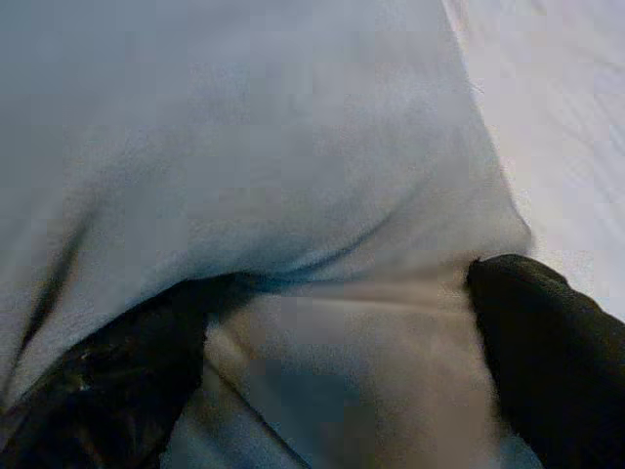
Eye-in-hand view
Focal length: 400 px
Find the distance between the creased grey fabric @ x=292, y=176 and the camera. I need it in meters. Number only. 0.081
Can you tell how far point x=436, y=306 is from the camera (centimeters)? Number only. 9.8
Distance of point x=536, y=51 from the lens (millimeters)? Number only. 388
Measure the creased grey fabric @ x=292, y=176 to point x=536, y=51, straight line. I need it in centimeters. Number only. 41.6
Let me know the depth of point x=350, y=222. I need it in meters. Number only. 0.091
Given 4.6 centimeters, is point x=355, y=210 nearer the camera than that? no
